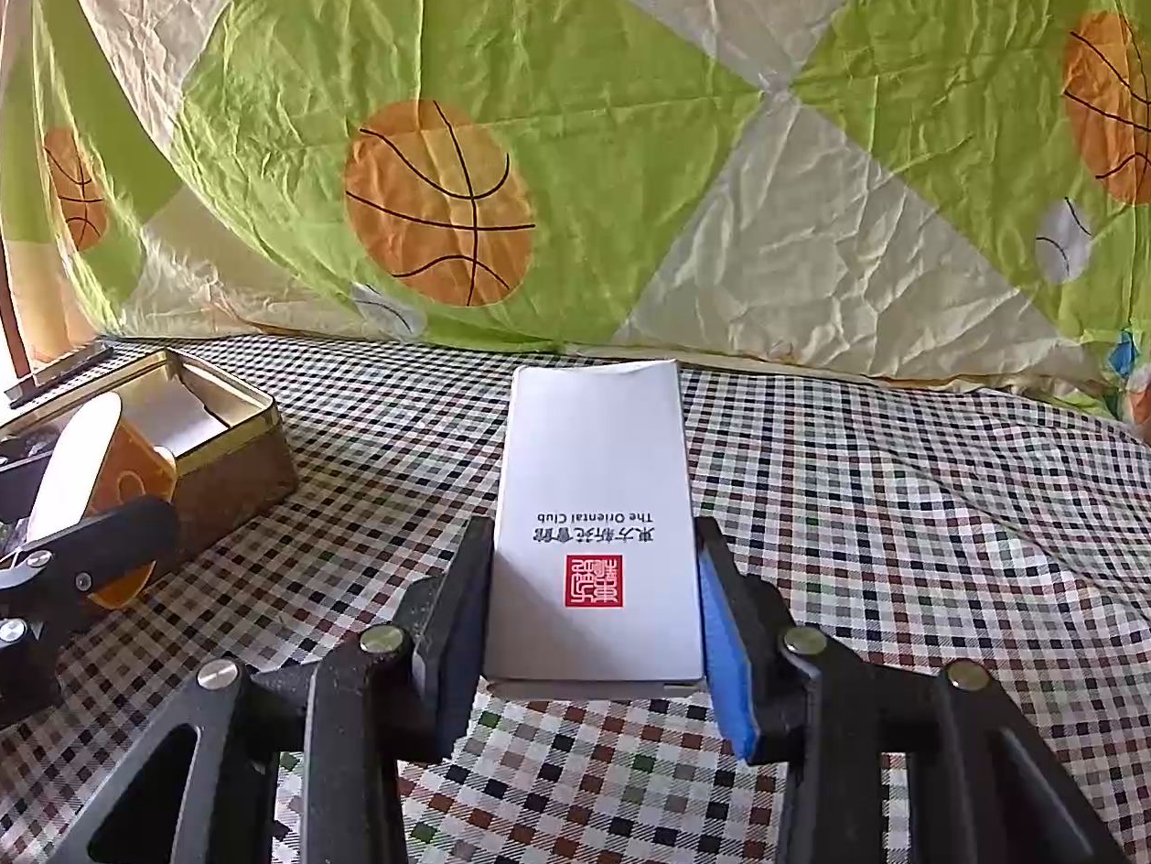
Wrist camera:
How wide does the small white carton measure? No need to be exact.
0.04 meters
